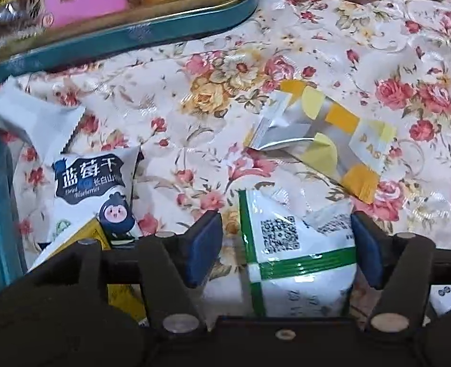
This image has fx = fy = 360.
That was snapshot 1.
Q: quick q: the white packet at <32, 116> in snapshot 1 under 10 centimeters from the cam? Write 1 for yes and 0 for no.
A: 0
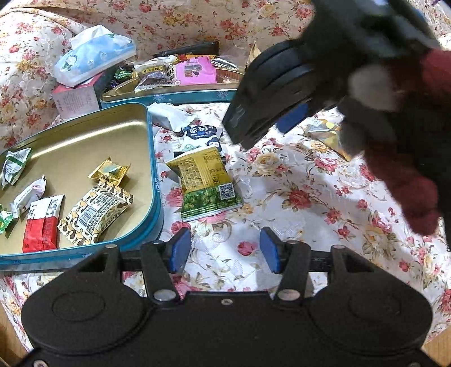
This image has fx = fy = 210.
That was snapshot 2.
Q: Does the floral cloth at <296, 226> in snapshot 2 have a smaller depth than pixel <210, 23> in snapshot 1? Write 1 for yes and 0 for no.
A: 1
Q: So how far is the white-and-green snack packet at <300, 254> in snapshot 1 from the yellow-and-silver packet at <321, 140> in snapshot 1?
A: 6.7 centimeters.
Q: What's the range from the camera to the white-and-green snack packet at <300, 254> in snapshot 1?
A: 13.0 centimeters.
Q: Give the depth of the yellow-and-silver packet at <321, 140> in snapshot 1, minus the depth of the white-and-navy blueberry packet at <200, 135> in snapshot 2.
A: -4.3 centimeters.
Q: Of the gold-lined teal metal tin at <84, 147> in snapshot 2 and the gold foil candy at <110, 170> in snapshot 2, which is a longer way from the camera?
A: The gold-lined teal metal tin.
